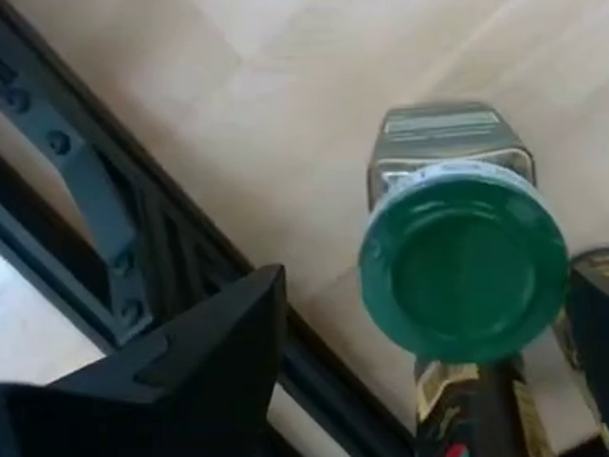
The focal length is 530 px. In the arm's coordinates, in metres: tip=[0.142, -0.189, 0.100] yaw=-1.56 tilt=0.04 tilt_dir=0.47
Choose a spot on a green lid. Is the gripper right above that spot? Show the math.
Green lid: at (462, 257)
Where the gripper would land: (414, 285)
Error right in the image ≈ 0.010 m
Error up in the image ≈ 0.007 m
Image right, in the arm's axes = (cos(yaw), sin(yaw)) = (cos(-1.56), sin(-1.56)) = (0.011, -1.000)
Image up, in the arm's axes = (-sin(yaw), cos(yaw)) = (1.000, 0.011)
Move = error right × image right + error up × image up = 0.010 × (0.011, -1.000) + 0.007 × (1.000, 0.011) = (0.007, -0.010) m
Target = tip + move = (0.142, -0.189) + (0.007, -0.010) = (0.149, -0.199) m
Distance to move = √(0.007² + (-0.010)²) = 0.012 m
Lined up (within 0.02 m)? 0.012 < 0.02, so yes
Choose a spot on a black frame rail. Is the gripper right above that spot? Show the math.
Black frame rail: at (123, 282)
Where the gripper would land: (414, 285)
Error right in the image ≈ -0.097 m
Error up in the image ≈ -0.032 m
Image right, in the arm's axes = (cos(yaw), sin(yaw)) = (cos(-1.56), sin(-1.56)) = (0.011, -1.000)
Image up, in the arm's axes = (-sin(yaw), cos(yaw)) = (1.000, 0.011)
Move = error right × image right + error up × image up = -0.097 × (0.011, -1.000) + (-0.032) × (1.000, 0.011) = (-0.033, 0.097) m
Target = tip + move = (0.142, -0.189) + (-0.033, 0.097) = (0.109, -0.092) m
Distance to move = √((-0.033)² + 0.097²) = 0.102 m
Lined up (within 0.02 m)? 0.102 ≥ 0.02, so no
